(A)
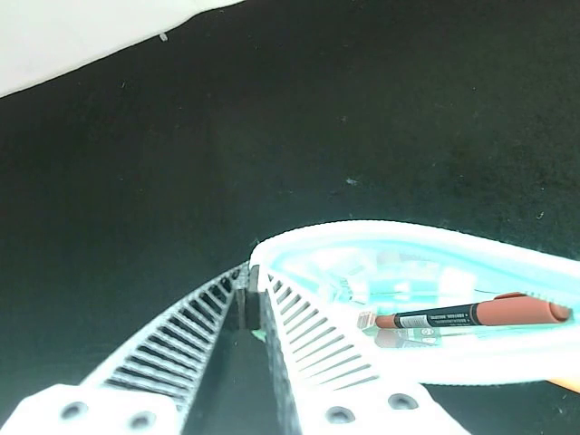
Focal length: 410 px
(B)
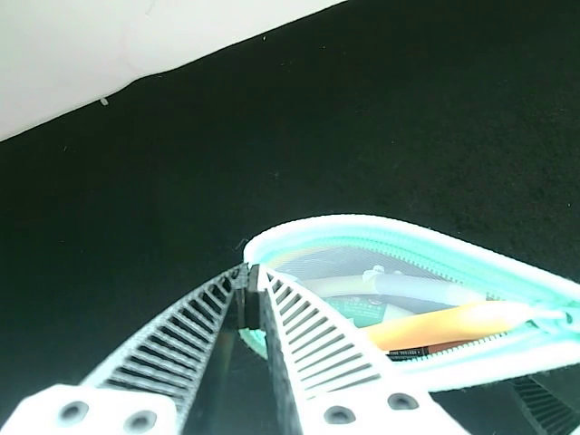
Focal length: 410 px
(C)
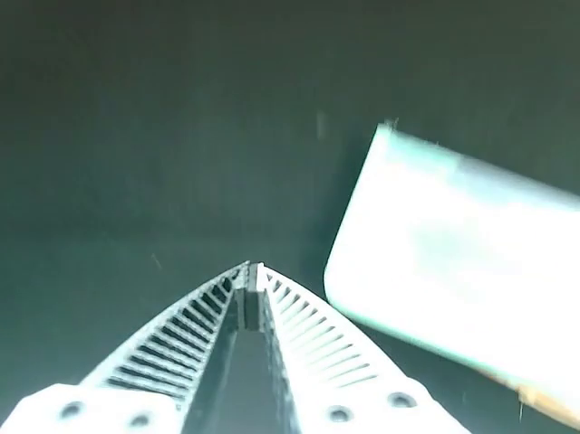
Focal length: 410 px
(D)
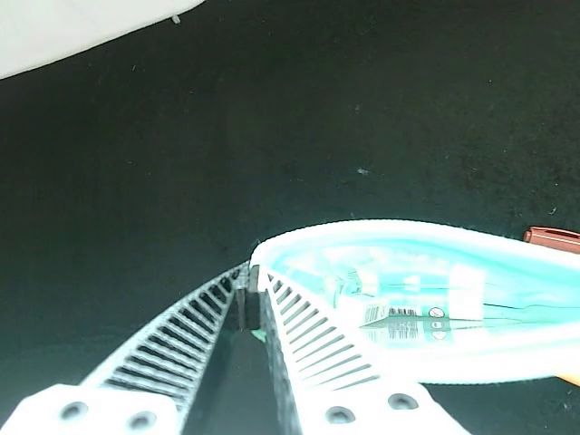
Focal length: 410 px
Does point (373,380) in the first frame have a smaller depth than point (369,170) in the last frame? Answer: yes
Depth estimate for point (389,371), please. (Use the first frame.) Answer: 3.5 inches
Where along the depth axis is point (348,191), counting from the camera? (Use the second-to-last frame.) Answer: 12.7 inches
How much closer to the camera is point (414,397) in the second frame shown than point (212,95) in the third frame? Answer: 11.3 inches
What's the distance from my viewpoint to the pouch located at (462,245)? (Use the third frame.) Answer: 11.9 inches
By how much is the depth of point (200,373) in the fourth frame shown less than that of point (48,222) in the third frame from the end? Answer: 10.0 inches
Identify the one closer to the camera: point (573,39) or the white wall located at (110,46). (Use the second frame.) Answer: point (573,39)
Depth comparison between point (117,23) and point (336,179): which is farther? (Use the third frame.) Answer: point (117,23)
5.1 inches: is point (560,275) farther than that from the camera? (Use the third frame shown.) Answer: yes
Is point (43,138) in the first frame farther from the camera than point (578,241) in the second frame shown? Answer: yes
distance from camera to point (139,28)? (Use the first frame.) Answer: 14.4 inches
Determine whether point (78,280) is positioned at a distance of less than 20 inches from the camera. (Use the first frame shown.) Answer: yes
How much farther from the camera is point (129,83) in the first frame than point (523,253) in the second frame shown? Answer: 3.2 inches
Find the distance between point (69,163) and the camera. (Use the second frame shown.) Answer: 13.9 inches
